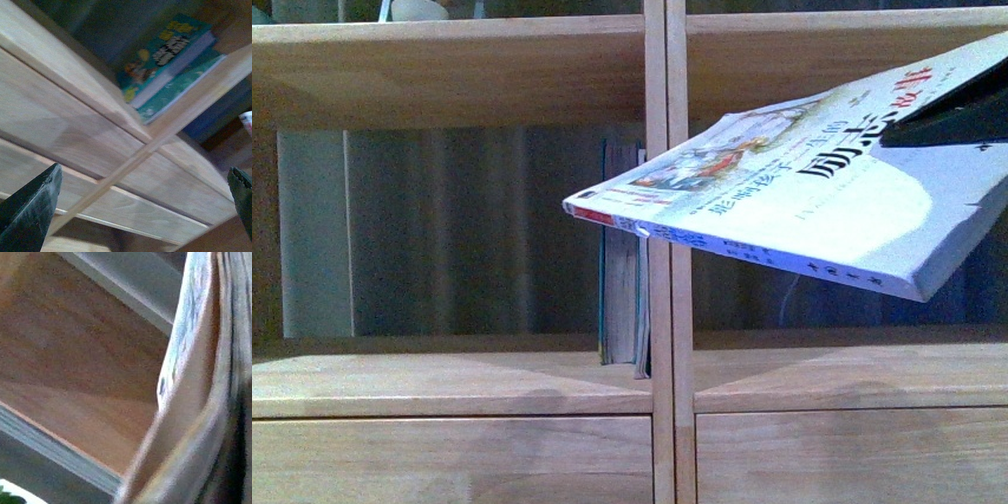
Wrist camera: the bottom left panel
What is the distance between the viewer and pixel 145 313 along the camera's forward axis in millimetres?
978

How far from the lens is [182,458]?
59mm

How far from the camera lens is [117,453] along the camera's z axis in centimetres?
84.3

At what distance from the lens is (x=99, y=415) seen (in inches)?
33.78

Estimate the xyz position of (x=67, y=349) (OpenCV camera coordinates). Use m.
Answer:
(-0.102, -0.050, 0.880)

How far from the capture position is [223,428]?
6.3cm

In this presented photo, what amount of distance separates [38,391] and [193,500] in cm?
79.0

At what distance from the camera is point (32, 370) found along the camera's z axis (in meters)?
0.840

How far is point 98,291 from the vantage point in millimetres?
949

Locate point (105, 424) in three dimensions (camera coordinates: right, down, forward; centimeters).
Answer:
(-3.6, 8.4, 85.7)

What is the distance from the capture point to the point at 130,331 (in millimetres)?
949

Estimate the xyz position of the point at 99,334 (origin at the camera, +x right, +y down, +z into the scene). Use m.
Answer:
(-0.047, -0.079, 0.917)

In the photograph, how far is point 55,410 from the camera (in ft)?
2.726
